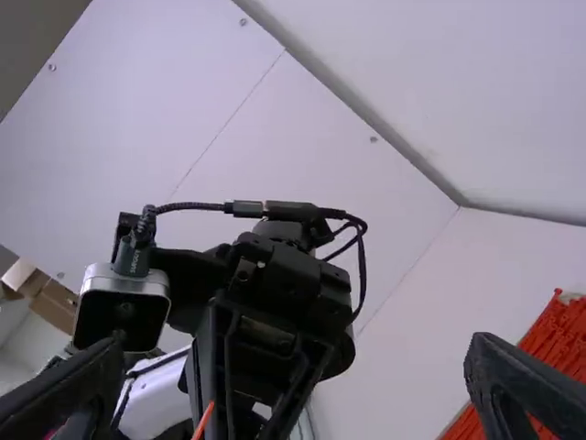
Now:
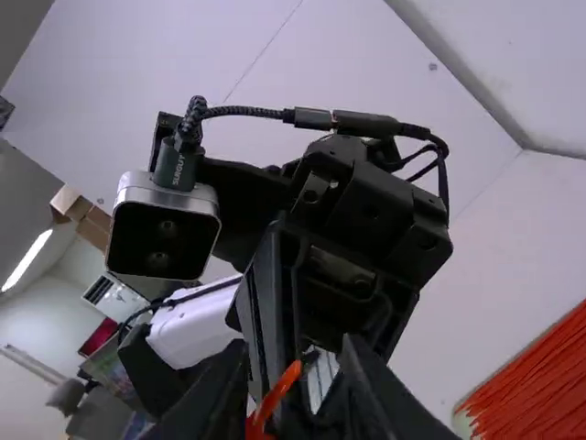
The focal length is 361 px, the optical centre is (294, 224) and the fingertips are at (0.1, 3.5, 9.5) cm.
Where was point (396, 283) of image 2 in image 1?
[312, 342]
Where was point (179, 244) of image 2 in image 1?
[135, 321]
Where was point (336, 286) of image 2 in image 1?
[264, 347]
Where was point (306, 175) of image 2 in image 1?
[238, 259]
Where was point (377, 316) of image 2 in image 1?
[298, 370]
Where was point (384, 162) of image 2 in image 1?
[315, 237]
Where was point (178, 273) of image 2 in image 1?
[134, 346]
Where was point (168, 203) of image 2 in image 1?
[126, 288]
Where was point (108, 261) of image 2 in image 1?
[74, 342]
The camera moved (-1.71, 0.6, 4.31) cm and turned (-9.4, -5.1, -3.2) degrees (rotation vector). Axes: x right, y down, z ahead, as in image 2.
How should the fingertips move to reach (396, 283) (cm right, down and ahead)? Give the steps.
Match in image 1: (312, 342)
Lens distortion: small
Without the rotation = (312, 342) rotated by (9.4, 5.1, 3.2) degrees = (338, 282)
Shift in x = 338 - 396 = -58 px
Pixels from centre = 338 - 294 = 44 px
Depth = (focal length × move right - pixels from centre × move ahead) / shift = (361 × (-1.71) - 44 × 4.31) / (-58) = (-617.31 - 189.64) / (-58) = -806.95 / (-58) = 13.9 cm
Right of the camera = (x - centre x) × depth / focal length = (396 - 294) × 13.9 / 361 = 3.9 cm
Down from the camera = (y - centre y) × depth / focal length = (283 - 224) × 13.9 / 361 = 2.3 cm
From the fingertips = (right, down, depth) - fingertips = (3.9, 2.3, 13.9) - (0.1, 3.5, 9.5) = (3.8, -1.2, 4.4) cm
Between the fingers? no
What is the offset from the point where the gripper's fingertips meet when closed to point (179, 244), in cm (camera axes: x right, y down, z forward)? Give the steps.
Match in image 1: (135, 321)
Lens distortion: small
Without the rotation = (135, 321) rotated by (9.4, 5.1, 3.2) degrees = (173, 250)
Shift in x = 173 - 179 = -6 px, too small to triangulate
Depth ≈ 15.3 cm
Right of the camera = (x - centre x) × depth / focal length = (179 - 294) × 15.3 / 361 = -4.9 cm
Down from the camera = (y - centre y) × depth / focal length = (244 - 224) × 15.3 / 361 = 0.8 cm
From the fingertips = (right, down, depth) - fingertips = (-4.9, 0.8, 15.3) - (0.1, 3.5, 9.5) = (-5.0, -2.7, 5.8) cm
Between the fingers? no
